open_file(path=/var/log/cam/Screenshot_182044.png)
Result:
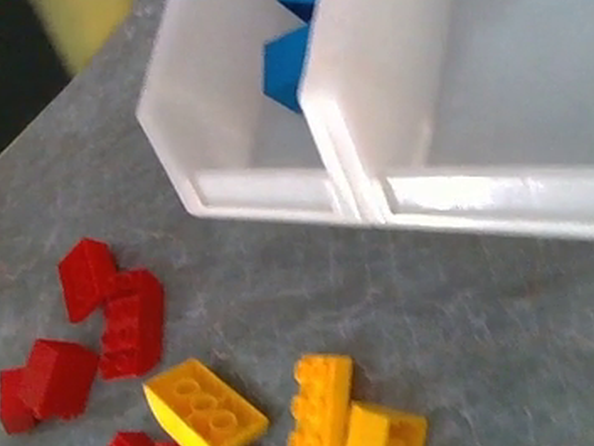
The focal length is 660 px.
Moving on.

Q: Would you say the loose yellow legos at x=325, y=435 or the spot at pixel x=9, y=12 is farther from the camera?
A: loose yellow legos at x=325, y=435
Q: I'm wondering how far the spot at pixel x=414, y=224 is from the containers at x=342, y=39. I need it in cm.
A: 8.2
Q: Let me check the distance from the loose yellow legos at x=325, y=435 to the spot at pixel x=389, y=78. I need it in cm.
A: 15.7
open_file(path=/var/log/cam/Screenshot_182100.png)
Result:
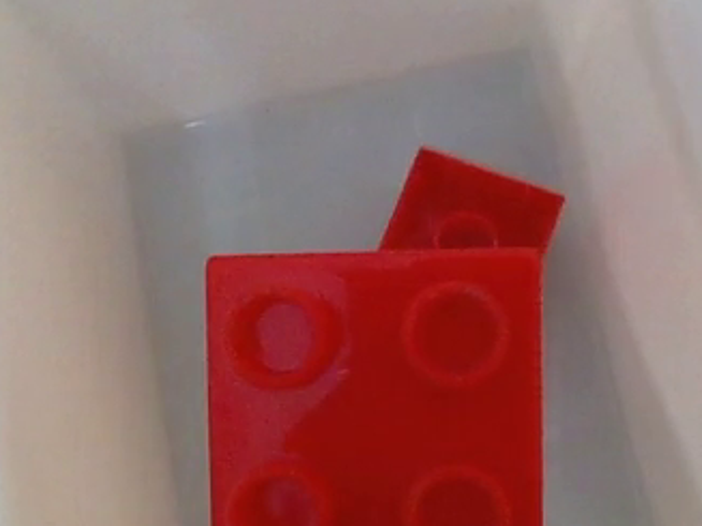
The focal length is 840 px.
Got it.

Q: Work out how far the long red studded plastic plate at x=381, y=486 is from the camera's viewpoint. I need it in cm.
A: 7.4
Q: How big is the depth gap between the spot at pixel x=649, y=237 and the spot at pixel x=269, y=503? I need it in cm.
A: 6.5
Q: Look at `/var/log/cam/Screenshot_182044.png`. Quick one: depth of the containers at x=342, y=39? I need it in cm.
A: 26.0
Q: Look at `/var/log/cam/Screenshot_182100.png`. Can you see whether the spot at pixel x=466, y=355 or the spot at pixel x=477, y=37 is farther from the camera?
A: spot at pixel x=477, y=37
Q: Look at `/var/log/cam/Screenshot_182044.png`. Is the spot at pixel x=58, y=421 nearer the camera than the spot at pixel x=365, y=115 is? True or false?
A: false
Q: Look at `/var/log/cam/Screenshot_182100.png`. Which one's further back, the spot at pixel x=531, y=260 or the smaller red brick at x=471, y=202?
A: smaller red brick at x=471, y=202
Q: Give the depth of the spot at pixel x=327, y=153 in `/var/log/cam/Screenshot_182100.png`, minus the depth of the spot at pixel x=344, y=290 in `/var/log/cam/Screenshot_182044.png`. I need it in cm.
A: -12.5
